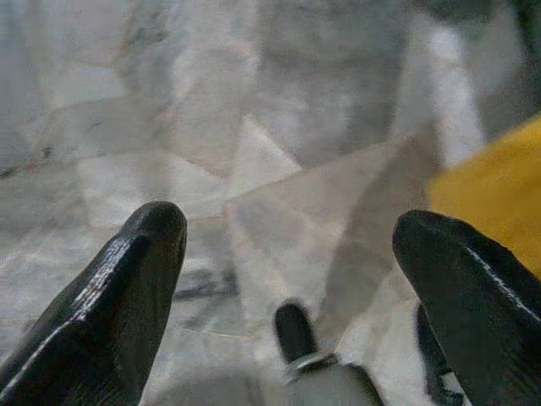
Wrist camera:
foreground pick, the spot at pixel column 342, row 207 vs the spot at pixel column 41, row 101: the spot at pixel column 342, row 207
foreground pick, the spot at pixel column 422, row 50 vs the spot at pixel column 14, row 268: the spot at pixel column 14, row 268
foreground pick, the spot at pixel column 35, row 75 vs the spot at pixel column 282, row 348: the spot at pixel column 282, row 348
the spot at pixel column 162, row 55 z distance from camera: 29 in
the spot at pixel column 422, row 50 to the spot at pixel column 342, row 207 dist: 18 in
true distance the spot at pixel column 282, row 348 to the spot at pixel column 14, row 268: 24 in
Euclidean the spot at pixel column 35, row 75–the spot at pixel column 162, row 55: 13 in
